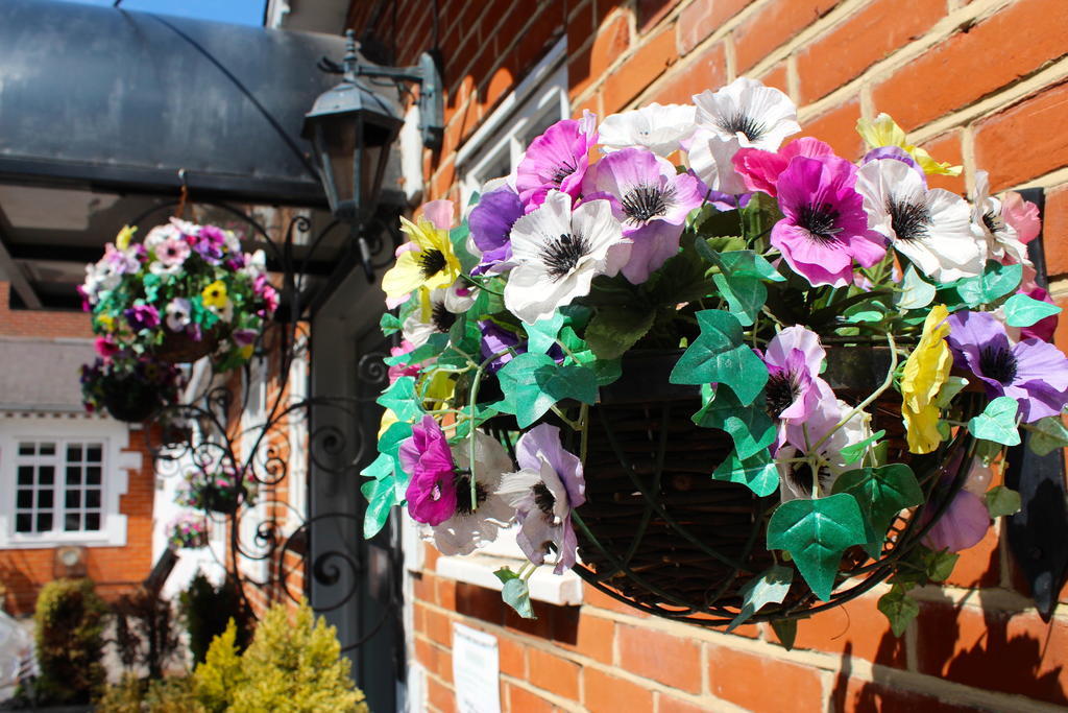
The object referred to as the purple flower @ column 545, row 495 is roughly 9.7 cm long.
The estimated width of the hanging flower basket @ column 179, row 296 is 37.8 cm.
The longest side of the white flower with black center @ column 561, row 255 is approximately 9.0 cm.
Physically, the yellow flower @ column 926, row 383 is about 8.8 cm in length.
Between the hanging flower basket @ column 179, row 296 and the wicker basket @ column 703, row 515, the distance is 183.9 cm.
In this photo, of the hanging flower basket @ column 179, row 296 and the wicker basket @ column 703, row 515, the more distant one is the hanging flower basket.
